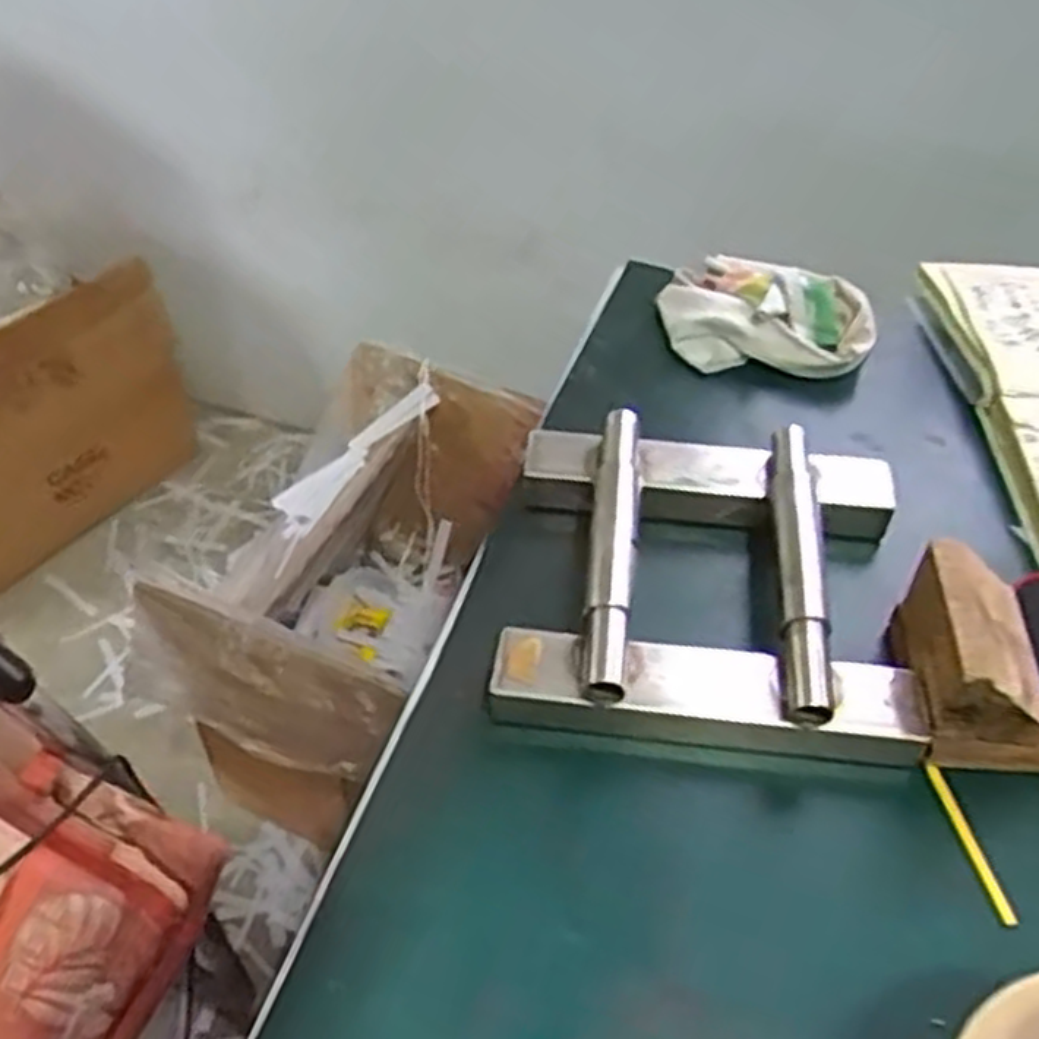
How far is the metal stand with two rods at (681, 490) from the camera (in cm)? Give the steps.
Opposite edges: (486, 697), (919, 697)
Real span ~ 21.9 cm
Apparent span = 919 - 486 = 433 px
Focal length ~ 1050 px
Depth = focal length * real span / apparent span = 1050 * 21.9 / 433 = 53.1 cm
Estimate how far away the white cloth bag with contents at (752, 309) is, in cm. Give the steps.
Opposite edges: (656, 310), (875, 321)
Real span ~ 14.3 cm
Apparent span = sqrt((875 - 656)**2 + (321 - 310)**2) = 219 px
Depth = focal length * real span / apparent span = 1050 * 14.3 / 219 = 68.6 cm
